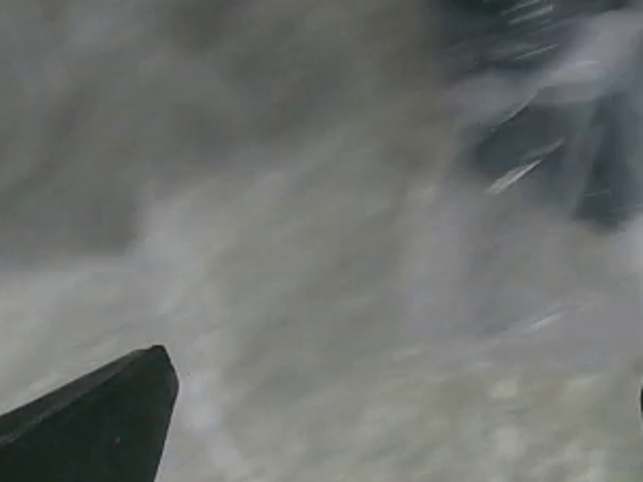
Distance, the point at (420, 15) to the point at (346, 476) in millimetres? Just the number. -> 129
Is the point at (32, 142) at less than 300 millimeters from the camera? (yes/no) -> Yes.
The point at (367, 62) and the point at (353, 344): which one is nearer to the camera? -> point at (367, 62)
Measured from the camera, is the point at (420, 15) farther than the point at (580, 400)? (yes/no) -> No.
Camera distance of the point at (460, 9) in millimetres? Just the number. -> 174
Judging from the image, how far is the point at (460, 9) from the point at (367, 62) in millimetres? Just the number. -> 23
